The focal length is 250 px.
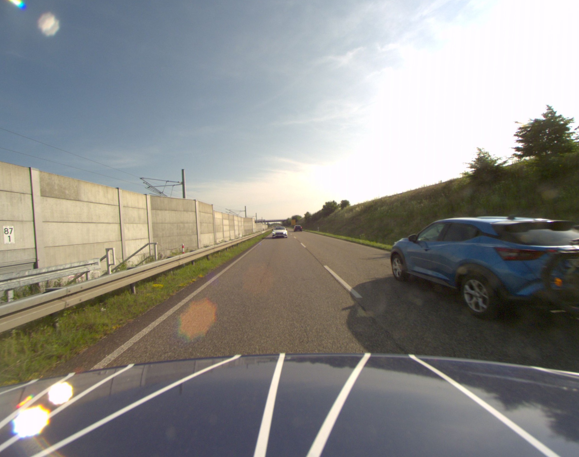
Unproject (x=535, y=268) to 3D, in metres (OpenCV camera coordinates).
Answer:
(2.91, 0.48, 3.07)

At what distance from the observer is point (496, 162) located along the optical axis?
1591cm

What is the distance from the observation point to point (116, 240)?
13.8m

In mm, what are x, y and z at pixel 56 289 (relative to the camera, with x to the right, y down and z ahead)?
(-6624, 1727, 6984)

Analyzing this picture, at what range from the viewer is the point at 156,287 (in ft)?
22.6

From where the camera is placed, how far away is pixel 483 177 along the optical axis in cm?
1636

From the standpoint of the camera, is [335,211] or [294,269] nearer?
[294,269]

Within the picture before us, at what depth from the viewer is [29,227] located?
9022 mm

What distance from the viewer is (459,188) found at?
19.1 metres

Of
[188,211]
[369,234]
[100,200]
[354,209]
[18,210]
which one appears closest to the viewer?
[18,210]

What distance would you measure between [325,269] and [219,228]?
29.4 metres

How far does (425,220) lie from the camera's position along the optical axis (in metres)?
18.9

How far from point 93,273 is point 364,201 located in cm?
4391

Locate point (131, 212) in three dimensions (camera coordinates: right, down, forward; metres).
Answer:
(-9.81, -0.98, 15.38)

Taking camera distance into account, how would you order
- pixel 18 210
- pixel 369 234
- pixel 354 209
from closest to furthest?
pixel 18 210 < pixel 369 234 < pixel 354 209

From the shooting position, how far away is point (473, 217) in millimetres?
14659

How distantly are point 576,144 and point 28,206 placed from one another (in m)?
23.0

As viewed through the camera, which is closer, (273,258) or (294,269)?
(294,269)

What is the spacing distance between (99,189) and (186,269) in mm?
7680

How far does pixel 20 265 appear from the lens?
8606 mm

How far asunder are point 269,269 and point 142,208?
38.3 ft

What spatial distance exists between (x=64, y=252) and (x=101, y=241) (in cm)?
223

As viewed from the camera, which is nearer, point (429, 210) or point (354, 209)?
point (429, 210)
